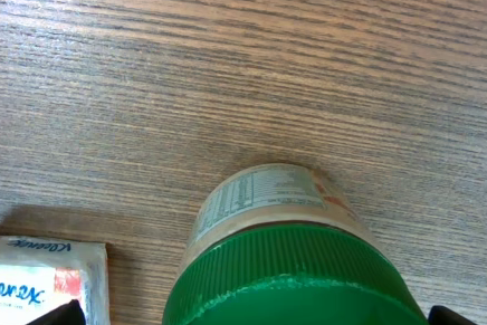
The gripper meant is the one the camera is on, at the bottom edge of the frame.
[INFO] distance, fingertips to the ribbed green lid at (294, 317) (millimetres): 27
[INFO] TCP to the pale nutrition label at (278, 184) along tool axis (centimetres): 3.6
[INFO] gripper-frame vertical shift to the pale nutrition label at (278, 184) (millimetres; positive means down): -24
